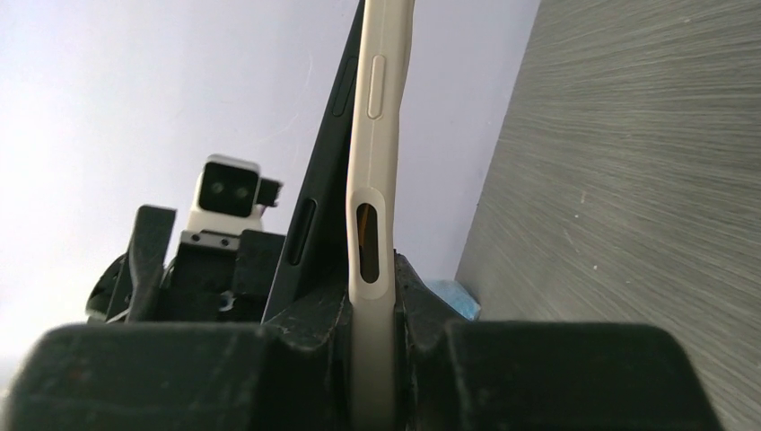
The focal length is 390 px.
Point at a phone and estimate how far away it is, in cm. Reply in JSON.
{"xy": [387, 22], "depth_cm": 10.3}
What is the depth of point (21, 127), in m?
0.593
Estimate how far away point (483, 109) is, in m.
0.635
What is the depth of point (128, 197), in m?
0.637
